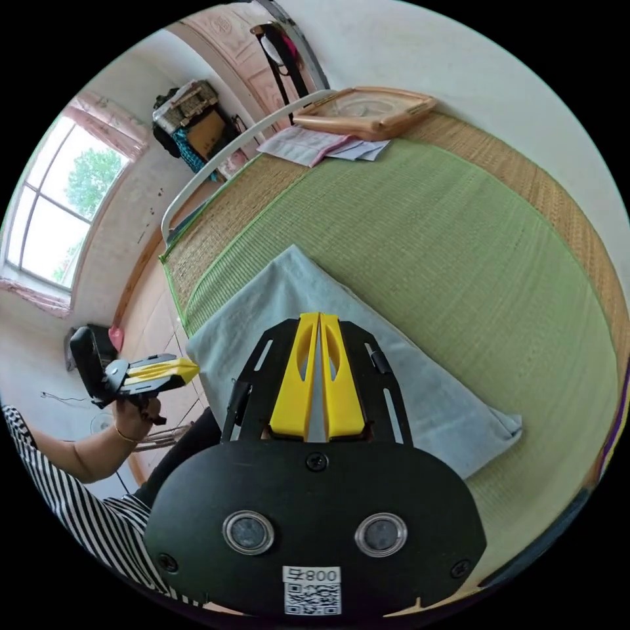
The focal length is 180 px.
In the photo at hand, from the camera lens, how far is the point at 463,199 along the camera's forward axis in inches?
11.29

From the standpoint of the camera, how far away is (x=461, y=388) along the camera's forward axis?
22.1 centimetres

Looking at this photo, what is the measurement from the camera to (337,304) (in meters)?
0.317

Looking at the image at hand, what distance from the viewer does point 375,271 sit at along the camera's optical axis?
33.2 cm

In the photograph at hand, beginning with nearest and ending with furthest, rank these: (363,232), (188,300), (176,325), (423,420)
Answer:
(423,420), (363,232), (188,300), (176,325)

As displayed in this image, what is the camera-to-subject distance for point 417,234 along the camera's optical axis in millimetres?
317

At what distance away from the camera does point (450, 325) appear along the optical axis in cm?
26.9

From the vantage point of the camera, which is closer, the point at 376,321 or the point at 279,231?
the point at 376,321

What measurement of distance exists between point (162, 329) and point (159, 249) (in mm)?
1762

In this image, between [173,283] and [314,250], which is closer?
[314,250]

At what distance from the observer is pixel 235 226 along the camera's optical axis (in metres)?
0.494

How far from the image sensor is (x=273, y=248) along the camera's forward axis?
0.422m

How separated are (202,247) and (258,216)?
9.21 inches

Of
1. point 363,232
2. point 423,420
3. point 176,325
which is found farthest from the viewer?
point 176,325

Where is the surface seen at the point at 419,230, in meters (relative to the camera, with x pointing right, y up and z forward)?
(0.206, 0.184, 0.316)

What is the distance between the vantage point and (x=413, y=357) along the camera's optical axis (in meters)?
0.263

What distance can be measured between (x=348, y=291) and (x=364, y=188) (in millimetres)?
287

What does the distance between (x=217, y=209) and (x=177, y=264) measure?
10.07 inches

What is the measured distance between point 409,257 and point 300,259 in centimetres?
20.9

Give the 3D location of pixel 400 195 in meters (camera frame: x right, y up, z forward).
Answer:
(0.188, 0.286, 0.342)

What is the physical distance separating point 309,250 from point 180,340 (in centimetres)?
172.6

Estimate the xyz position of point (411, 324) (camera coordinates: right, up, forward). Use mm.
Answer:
(158, -6, 293)

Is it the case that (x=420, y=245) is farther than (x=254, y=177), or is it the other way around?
(x=254, y=177)
